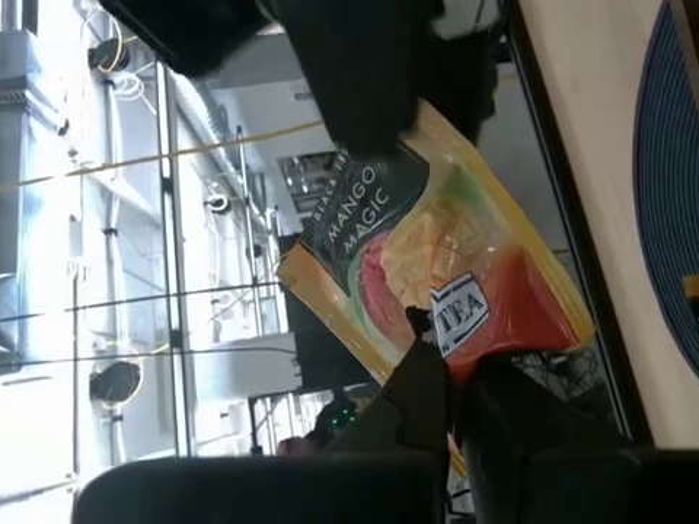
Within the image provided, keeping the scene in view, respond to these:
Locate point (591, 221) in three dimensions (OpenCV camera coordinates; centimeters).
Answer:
(24.3, -4.0, 45.0)

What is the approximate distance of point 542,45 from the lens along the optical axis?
0.498 meters

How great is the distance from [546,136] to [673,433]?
0.315 metres

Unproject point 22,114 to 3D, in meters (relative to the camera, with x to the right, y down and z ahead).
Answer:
(-2.067, -0.940, 3.213)

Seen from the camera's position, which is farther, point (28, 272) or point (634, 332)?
point (28, 272)

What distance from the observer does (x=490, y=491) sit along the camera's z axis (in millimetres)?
72

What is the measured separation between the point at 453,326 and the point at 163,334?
3810 mm

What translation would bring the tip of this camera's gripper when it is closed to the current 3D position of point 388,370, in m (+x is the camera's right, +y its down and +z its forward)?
(-0.012, 0.007, 0.010)

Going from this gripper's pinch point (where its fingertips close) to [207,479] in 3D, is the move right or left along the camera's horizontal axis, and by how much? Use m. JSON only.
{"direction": "left", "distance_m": 0.032}

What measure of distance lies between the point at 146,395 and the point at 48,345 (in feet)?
2.275

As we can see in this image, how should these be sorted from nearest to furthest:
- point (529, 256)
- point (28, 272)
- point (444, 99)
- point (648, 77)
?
point (529, 256)
point (444, 99)
point (648, 77)
point (28, 272)

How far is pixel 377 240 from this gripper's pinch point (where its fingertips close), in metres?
0.030

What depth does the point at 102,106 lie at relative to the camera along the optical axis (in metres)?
4.077

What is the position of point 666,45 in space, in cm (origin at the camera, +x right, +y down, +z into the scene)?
(22.3, -15.3, 31.0)

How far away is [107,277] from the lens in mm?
3633

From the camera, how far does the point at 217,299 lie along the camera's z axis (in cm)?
379.5

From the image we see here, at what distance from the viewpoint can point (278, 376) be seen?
352.6cm

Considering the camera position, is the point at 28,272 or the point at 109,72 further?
the point at 109,72

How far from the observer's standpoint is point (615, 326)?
16.84 inches

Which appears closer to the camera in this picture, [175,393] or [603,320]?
[603,320]

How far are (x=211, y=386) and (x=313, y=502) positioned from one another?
3.748 metres

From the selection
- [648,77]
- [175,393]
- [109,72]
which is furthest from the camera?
[109,72]

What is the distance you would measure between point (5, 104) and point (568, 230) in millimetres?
3782

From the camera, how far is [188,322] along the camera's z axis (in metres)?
3.681

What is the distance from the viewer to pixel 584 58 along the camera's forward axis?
0.421 metres

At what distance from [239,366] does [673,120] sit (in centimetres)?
352.3

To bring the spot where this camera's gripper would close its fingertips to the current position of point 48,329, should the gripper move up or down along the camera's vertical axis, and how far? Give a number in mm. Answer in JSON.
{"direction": "down", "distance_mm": 408}
